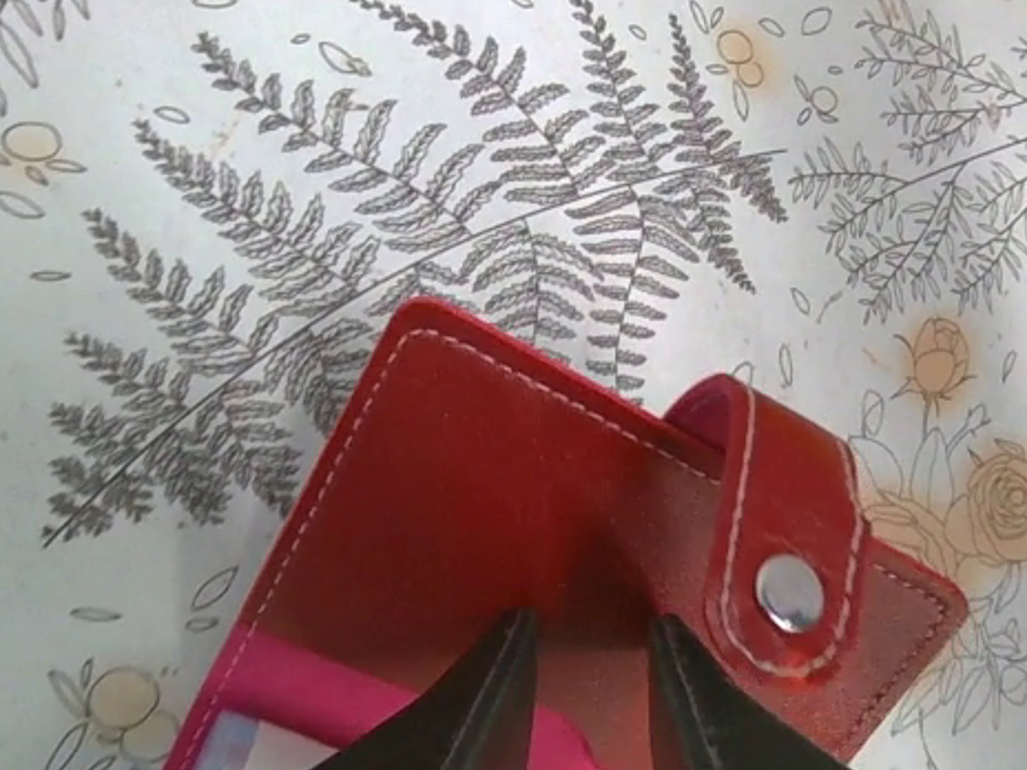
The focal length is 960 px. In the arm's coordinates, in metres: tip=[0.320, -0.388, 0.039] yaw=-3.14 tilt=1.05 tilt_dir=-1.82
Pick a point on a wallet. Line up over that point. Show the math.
Wallet: at (507, 494)
Going straight down, the gripper lands at: (593, 629)
Gap right in the image: about -0.017 m
Gap up in the image: about 0.019 m
Image right, in the arm's axes = (cos(yaw), sin(yaw)) = (cos(-3.14), sin(-3.14)) = (-1.000, -0.002)
Image up, in the arm's axes = (-sin(yaw), cos(yaw)) = (0.002, -1.000)
Move = gap right * image right + gap up * image up = -0.017 * (-1.000, -0.002) + 0.019 * (0.002, -1.000) = (0.017, -0.019) m
Target = tip + move = (0.320, -0.388) + (0.017, -0.019) = (0.337, -0.407) m
Length of the move = sqrt(0.017^2 + (-0.019)^2) = 0.025 m
Lined up before moving (within 0.02 m)? 0.025 >= 0.02, so no
